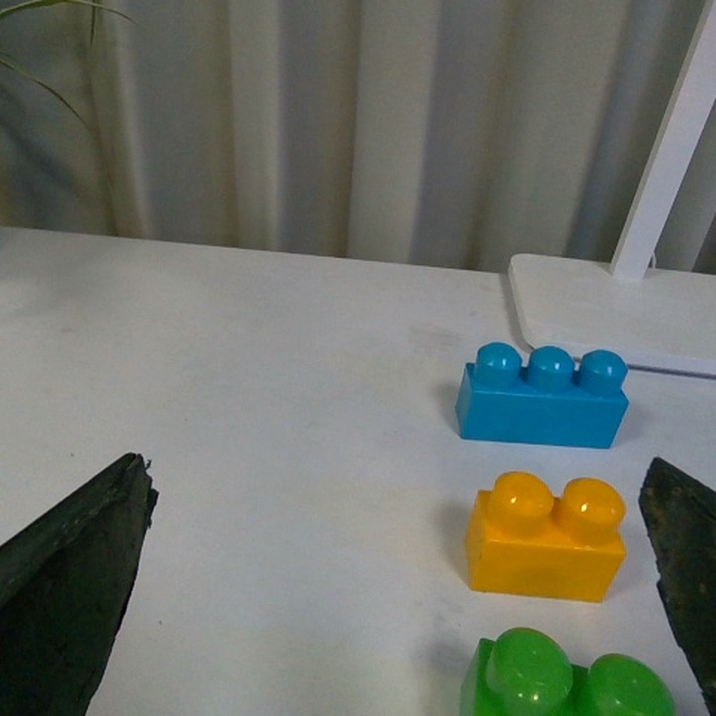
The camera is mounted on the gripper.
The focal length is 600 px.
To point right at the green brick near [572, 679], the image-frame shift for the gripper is down.
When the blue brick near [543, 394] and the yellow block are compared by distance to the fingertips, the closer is the yellow block.
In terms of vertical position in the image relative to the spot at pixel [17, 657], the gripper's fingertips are further up.
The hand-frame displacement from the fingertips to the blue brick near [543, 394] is 117mm right, 128mm down and 224mm forward.
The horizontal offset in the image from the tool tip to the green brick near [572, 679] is 72mm right.
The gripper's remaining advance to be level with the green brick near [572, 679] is 43mm.
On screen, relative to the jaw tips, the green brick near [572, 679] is lower.
